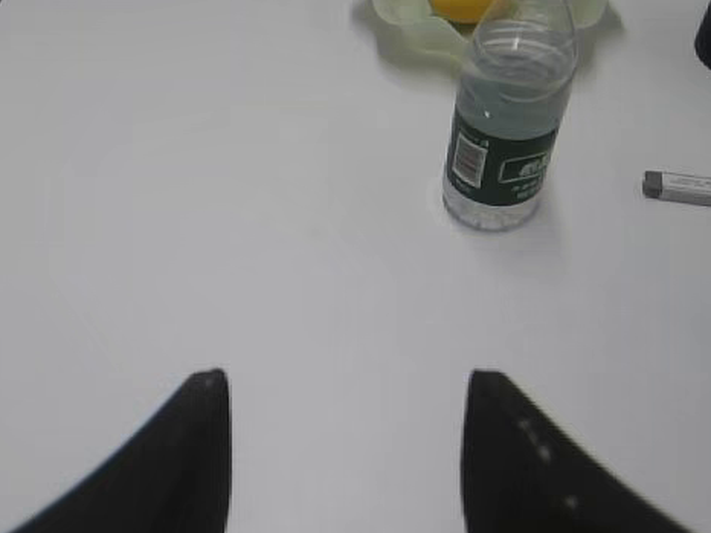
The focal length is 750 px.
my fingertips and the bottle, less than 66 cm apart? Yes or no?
Yes

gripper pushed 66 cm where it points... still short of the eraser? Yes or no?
No

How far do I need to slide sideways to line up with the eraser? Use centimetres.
19.9 cm to the right

